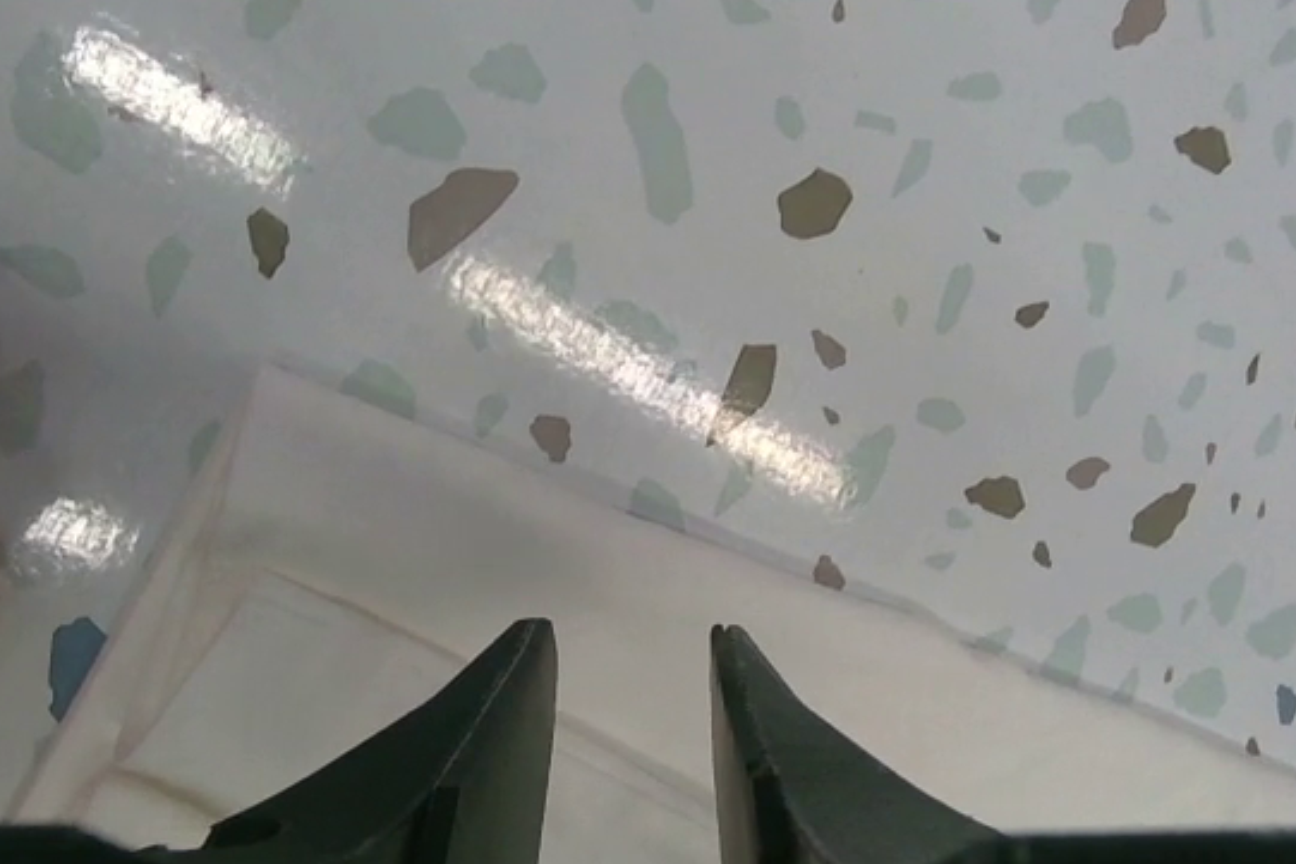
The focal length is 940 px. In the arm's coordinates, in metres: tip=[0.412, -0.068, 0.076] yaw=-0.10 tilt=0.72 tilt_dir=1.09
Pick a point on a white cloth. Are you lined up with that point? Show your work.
White cloth: pixel (348, 551)
Spot straight below the gripper: (552, 548)
Offset right in the picture ≈ -0.042 m
Offset up in the picture ≈ 0.002 m
Picture right, in the arm's axes = (cos(yaw), sin(yaw)) = (cos(-0.10), sin(-0.10)) = (0.995, -0.100)
Picture up, in the arm's axes = (-sin(yaw), cos(yaw)) = (0.100, 0.995)
Move = offset right × picture right + offset up × picture up = -0.042 × (0.995, -0.100) + 0.002 × (0.100, 0.995) = (-0.042, 0.006) m
Target = tip + move = (0.412, -0.068) + (-0.042, 0.006) = (0.370, -0.062) m
Distance to move = √((-0.042)² + 0.006²) = 0.042 m
Lined up (within 0.02 m)? 0.042 ≥ 0.02, so no
